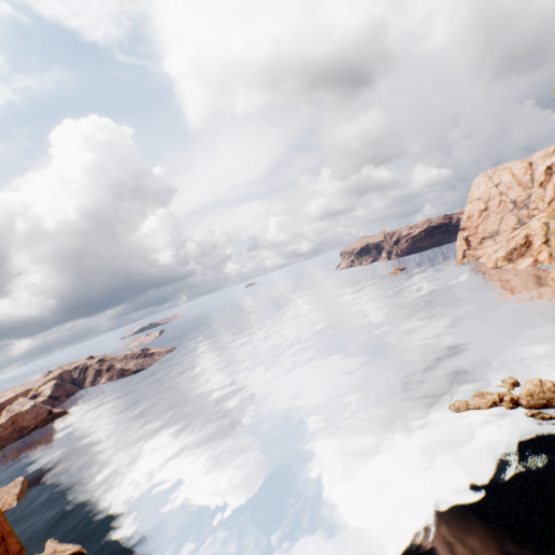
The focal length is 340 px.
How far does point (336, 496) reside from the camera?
34.8 meters

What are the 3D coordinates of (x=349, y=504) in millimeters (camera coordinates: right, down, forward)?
(7063, 21999, 33050)

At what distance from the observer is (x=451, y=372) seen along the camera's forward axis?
49.2 metres

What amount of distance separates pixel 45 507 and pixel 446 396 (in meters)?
63.2

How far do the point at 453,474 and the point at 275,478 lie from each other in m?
20.1

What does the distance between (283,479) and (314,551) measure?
11221 mm

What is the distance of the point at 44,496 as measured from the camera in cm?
6070

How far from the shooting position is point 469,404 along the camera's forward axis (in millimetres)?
39741

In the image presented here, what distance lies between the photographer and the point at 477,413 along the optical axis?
38.4 meters

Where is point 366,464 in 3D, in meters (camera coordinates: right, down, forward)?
(9.98, 20.63, 37.63)

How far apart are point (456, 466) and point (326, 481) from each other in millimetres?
13628

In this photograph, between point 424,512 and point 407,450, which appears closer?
point 424,512

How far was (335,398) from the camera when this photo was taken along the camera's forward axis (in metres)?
55.2

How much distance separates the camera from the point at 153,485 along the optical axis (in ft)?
166

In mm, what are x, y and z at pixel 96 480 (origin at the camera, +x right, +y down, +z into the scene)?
(-29590, 33444, 59291)

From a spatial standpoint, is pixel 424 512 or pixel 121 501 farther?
pixel 121 501

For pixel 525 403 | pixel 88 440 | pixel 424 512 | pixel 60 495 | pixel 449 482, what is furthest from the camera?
pixel 88 440

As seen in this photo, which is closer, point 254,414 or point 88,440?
point 254,414

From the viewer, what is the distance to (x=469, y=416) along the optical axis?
38.5m

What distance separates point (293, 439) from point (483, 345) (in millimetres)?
33508

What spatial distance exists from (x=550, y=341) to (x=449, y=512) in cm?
3319

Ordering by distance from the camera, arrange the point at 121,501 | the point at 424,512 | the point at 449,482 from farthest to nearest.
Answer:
the point at 121,501 → the point at 449,482 → the point at 424,512

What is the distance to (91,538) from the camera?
4415 centimetres
